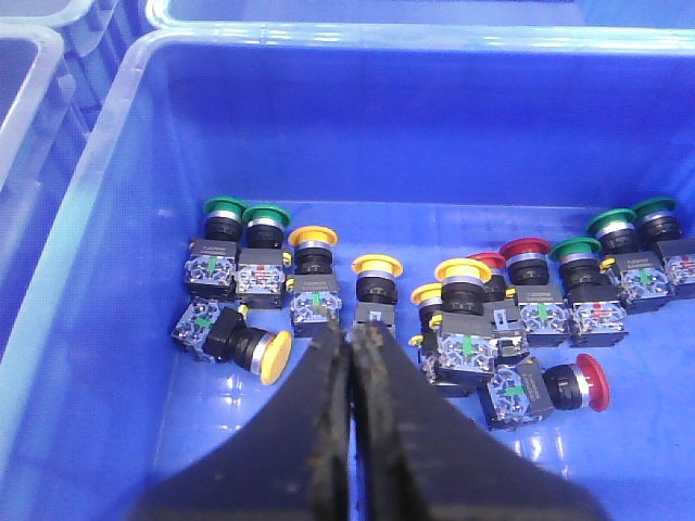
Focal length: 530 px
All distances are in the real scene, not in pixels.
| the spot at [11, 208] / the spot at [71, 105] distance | 100 mm |
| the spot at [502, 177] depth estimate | 432 mm |
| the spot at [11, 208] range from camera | 273 mm |
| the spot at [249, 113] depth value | 377 mm |
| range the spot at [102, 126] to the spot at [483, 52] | 230 mm |
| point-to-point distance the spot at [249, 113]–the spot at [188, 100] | 41 mm |
